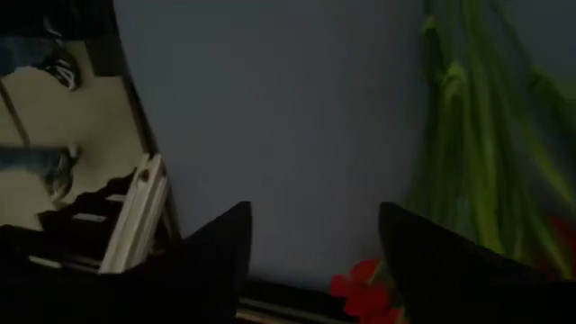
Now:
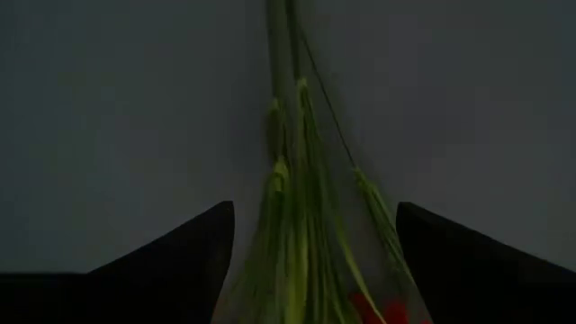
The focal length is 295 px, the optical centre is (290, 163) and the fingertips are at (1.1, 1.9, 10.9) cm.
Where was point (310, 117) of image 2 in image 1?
[477, 22]
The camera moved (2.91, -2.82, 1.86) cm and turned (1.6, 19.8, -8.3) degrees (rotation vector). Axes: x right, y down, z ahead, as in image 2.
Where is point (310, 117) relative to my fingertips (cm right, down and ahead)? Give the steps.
Match in image 1: (477, 22)
Lens distortion: small
Without the rotation = (477, 22) rotated by (-1.6, -19.8, 8.3) degrees = (369, 68)
Disparity in x = 369 - 310 = 59 px
Pixels from centre = 369 - 290 = 79 px
Depth = (focal length * move right - pixels from centre * move ahead) / disparity = (295 * 2.91 - 79 * 1.86) / 59 = (858.45 - 146.94) / 59 = 711.51 / 59 = 12.1 cm
Right of the camera = (x - centre x) * depth / focal length = (310 - 290) * 12.1 / 295 = 0.8 cm
Down from the camera = (y - centre y) * depth / focal length = (117 - 163) * 12.1 / 295 = -1.9 cm
Offset = (right, down, depth) - fingertips = (0.8, -1.9, 12.1) - (1.1, 1.9, 10.9) = (-0.3, -3.8, 1.2) cm
Is that point where the fingertips would close? no
